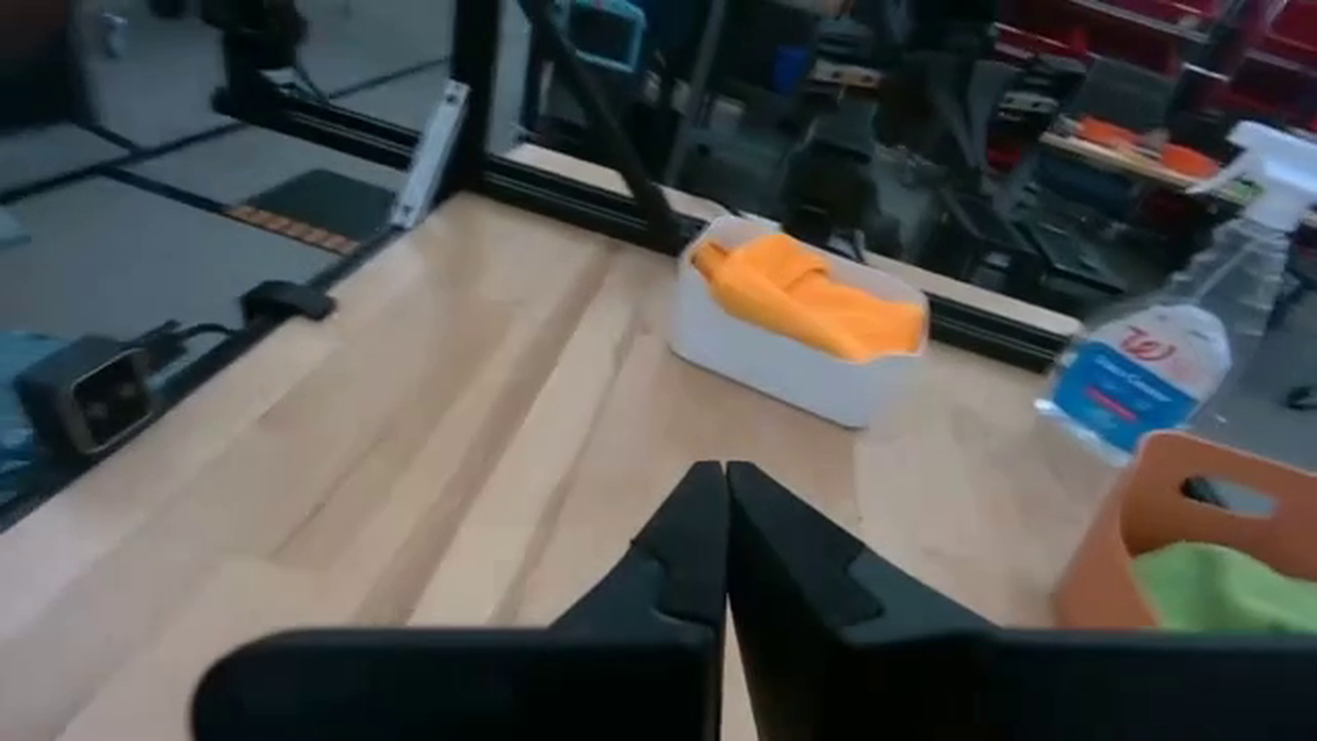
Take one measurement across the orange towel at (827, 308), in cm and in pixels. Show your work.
True span ≈ 17.9 cm
Edges: (702, 246), (912, 351)
Span in the image = √((912 − 702)² + (351 − 246)²) = 235 px
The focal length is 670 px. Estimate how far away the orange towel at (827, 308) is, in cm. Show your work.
Distance from the camera = focal length × true span / span in the image = 670 × 17.9 / 235 = 51.0 cm
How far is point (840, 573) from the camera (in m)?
0.069
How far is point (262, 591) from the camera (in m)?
0.308
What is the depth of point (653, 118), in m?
2.649
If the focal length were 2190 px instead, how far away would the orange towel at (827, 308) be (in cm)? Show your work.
Distance from the camera = focal length × true span / span in the image = 2190 × 17.9 / 235 = 166.8 cm
